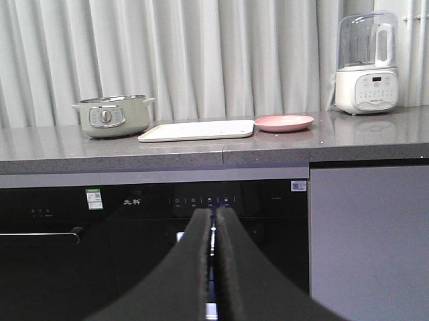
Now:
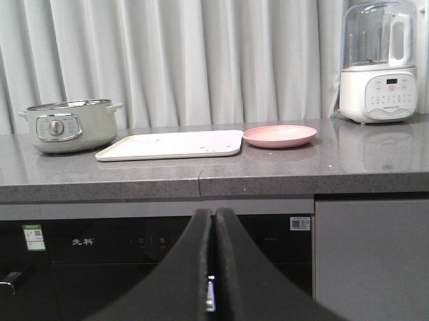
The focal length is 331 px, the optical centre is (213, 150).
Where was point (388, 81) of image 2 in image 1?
[374, 79]
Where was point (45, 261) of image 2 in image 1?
[102, 217]
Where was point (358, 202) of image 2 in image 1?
[343, 168]
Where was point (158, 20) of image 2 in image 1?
[182, 29]
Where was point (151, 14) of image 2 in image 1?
[176, 23]
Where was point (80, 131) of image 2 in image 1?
[123, 119]
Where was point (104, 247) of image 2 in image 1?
[148, 206]
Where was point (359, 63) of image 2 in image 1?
[351, 64]
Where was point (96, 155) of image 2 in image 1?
[139, 137]
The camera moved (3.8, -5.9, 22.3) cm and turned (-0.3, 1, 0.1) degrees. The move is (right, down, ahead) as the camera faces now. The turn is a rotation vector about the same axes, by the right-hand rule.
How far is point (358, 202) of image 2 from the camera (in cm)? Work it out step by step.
In image 1: (343, 168)
Lens distortion: small
Without the rotation = (343, 168) rotated by (0.3, -1, -0.1) degrees = (336, 166)
Shift in y = 166 − 202 = -36 px
Pixels from centre = 166 − 150 = 16 px
Depth = (focal length × move down − pixels from centre × move ahead) ÷ shift = (331 × (-5.9) − 16 × 22.3) ÷ (-36) = (-1952.9 − 356.8) ÷ (-36) = -2309.7 ÷ (-36) = 64.2 cm
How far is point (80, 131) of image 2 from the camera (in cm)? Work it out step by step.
In image 1: (123, 119)
Lens distortion: small
Without the rotation = (123, 119) rotated by (0.3, -1, -0.1) degrees = (117, 117)
Shift in x = 117 − 80 = 37 px
Pixels from centre = 117 − 213 = -96 px
Depth = (focal length × move right − pixels from centre × move ahead) ÷ shift = (331 × 3.8 − (-96) × 22.3) ÷ 37 = (1257.8 − (-2140.8)) ÷ 37 = 3398.6 ÷ 37 = 91.9 cm
